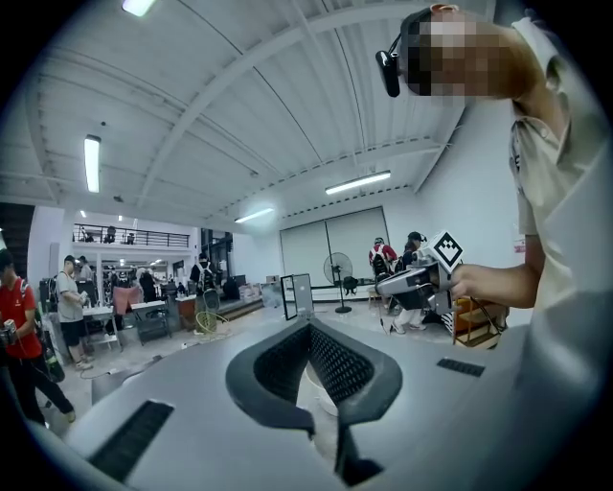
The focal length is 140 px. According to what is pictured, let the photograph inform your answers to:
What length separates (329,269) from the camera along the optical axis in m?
3.605

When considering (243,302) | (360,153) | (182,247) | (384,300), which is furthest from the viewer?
(182,247)

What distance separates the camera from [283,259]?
5.117 m

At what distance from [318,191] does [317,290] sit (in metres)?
2.953

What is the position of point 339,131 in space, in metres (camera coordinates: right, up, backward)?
(0.453, 1.540, -1.618)

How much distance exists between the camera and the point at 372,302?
11.450 feet

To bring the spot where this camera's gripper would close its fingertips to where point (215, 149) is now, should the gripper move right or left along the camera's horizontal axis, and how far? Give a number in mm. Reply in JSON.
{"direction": "left", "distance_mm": 1232}

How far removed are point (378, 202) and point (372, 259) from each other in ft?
6.281

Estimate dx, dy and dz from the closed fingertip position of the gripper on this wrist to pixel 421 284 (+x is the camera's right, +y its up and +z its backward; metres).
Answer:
(0.215, -0.020, -0.120)

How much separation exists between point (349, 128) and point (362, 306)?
367.7 cm

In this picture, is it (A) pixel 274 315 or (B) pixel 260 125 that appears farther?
(A) pixel 274 315

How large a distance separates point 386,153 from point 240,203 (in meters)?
3.110

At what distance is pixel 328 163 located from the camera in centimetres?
227.1

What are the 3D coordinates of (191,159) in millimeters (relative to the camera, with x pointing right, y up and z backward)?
(-1653, 1252, -1573)

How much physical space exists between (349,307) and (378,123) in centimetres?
375.0

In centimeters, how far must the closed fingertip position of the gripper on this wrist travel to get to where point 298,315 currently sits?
324.2

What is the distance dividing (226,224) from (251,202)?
1872 millimetres

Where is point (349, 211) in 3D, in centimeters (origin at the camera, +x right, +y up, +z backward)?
(127.8, 103.1, -409.9)

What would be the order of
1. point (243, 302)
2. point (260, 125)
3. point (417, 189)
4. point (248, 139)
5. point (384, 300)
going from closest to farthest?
point (260, 125) < point (248, 139) < point (384, 300) < point (417, 189) < point (243, 302)

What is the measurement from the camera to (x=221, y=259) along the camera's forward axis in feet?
19.033

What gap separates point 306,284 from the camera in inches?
121.72

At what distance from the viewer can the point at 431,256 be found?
234mm

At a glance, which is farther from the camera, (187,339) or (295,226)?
(295,226)

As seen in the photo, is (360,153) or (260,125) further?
(360,153)

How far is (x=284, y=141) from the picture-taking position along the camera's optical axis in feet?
5.589

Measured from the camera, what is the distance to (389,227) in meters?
3.623

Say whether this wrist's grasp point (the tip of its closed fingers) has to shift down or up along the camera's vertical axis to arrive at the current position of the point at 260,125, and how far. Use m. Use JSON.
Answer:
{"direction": "up", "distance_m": 1.481}
